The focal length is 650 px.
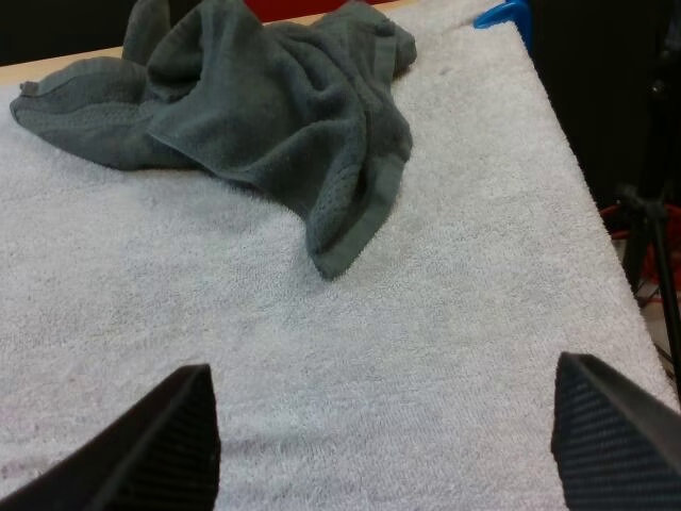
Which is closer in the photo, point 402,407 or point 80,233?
point 402,407

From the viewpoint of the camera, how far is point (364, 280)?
42.5cm

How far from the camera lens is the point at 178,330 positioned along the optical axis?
16.60 inches

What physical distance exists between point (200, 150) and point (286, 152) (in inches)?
3.09

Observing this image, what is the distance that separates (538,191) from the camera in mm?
455

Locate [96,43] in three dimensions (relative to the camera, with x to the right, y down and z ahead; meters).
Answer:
(-0.281, -0.249, 0.730)

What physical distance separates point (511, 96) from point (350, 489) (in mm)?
348

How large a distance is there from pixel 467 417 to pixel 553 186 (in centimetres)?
19.1

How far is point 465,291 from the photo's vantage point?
0.406 m

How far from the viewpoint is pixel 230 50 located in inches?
19.97

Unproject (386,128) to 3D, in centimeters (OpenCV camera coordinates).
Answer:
(3.0, -10.5, 49.6)

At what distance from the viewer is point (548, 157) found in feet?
1.563

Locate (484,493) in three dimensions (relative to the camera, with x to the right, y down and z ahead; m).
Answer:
(0.067, 0.111, 0.319)

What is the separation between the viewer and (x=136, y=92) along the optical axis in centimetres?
57.4

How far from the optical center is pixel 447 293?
0.407m

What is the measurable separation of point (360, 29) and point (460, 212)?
211 millimetres

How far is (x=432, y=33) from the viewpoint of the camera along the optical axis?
616mm

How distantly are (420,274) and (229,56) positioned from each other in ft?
0.772

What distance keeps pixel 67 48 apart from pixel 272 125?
1.209ft
